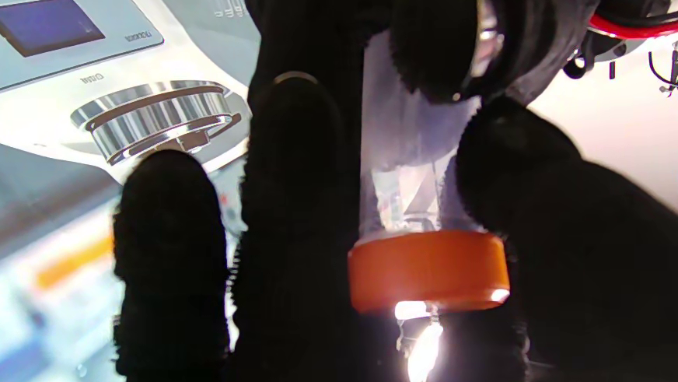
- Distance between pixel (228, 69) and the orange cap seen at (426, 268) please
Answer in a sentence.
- My estimate is 891 mm.
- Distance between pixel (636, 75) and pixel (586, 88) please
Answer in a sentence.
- My estimate is 344 mm.
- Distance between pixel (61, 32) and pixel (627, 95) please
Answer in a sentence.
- My estimate is 3727 mm.
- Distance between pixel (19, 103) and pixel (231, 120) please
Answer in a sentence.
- My estimate is 377 mm.
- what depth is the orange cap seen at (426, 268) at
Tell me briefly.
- Looks like 85 mm.
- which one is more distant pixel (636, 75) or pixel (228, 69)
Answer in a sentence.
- The farther one is pixel (636, 75).
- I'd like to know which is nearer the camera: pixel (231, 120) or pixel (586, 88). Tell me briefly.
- pixel (231, 120)
